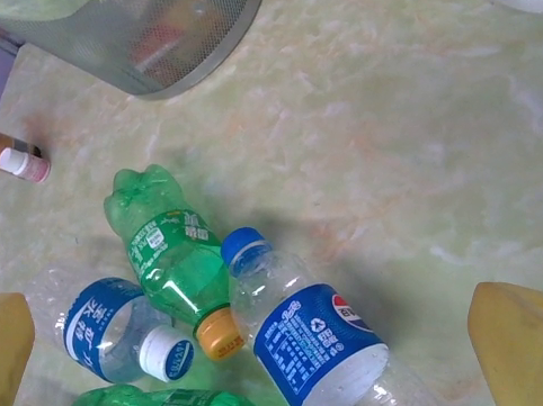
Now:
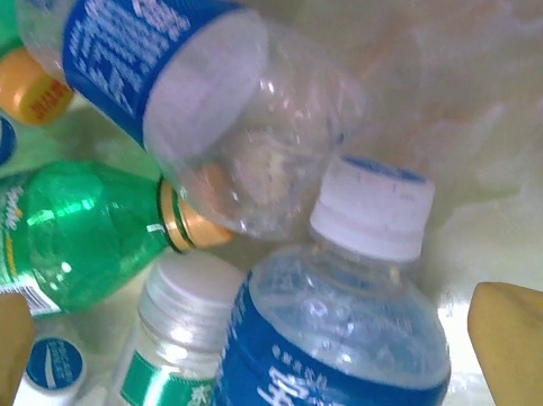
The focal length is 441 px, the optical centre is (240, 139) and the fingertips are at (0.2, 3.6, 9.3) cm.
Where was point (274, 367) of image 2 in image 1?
out of view
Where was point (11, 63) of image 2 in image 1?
[218, 319]
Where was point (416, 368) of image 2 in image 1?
out of view
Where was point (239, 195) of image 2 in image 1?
out of view
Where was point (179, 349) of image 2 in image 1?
out of view
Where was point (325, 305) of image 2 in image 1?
out of view
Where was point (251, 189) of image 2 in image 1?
out of view
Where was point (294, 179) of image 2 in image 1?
out of view
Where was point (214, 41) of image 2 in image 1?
[355, 361]
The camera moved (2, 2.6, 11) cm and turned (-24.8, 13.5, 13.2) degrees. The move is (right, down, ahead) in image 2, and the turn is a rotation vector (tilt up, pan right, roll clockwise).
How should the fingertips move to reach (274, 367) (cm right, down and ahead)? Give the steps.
Match in image 1: out of view, so can't triangulate
Depth by eye ~ 11.3 cm
Right of the camera = (x - centre x) * depth / focal length = (274 - 240) * 11.3 / 441 = 0.9 cm
Down from the camera = (y - centre y) * depth / focal length = (367 - 139) * 11.3 / 441 = 5.8 cm
From the fingertips = (right, down, depth) - fingertips = (0.9, 5.8, 11.3) - (0.2, 3.6, 9.3) = (0.7, 2.2, 2.0) cm
Is that point where the fingertips would close? no
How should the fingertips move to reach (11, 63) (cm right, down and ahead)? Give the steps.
Match in image 1: (218, 319)
Lens distortion: small
With the camera's turn undone = (218, 319) rotated by (24.8, -13.5, -13.2) degrees = (135, 134)
Shift in x = 135 - 11 = 124 px
Pixels from centre = 135 - 240 = -105 px
Depth = (focal length * move right - pixels from centre * move ahead) / shift = (441 * 2 - (-105) * 11) / 124 = (882 - (-1155)) / 124 = 2037 / 124 = 16.4 cm
Right of the camera = (x - centre x) * depth / focal length = (11 - 240) * 16.4 / 441 = -8.5 cm
Down from the camera = (y - centre y) * depth / focal length = (63 - 139) * 16.4 / 441 = -2.8 cm
From the fingertips = (right, down, depth) - fingertips = (-8.5, -2.8, 16.4) - (0.2, 3.6, 9.3) = (-8.7, -6.4, 7.1) cm
Is that point where the fingertips would close? no
